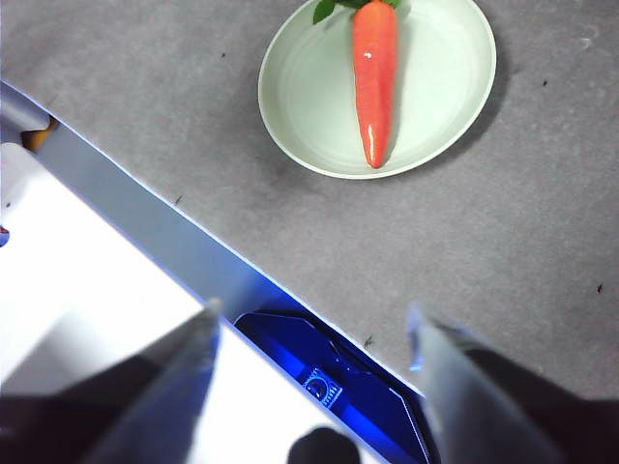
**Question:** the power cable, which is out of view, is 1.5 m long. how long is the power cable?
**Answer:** the power cable is 1.5 m long.

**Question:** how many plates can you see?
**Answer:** just one

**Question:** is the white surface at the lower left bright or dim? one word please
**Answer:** bright

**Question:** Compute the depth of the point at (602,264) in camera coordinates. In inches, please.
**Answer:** 12 in.

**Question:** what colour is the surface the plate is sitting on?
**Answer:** it's grey.

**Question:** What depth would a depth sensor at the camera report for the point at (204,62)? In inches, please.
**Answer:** 18 in.

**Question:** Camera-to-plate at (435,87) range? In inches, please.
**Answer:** 14 in.

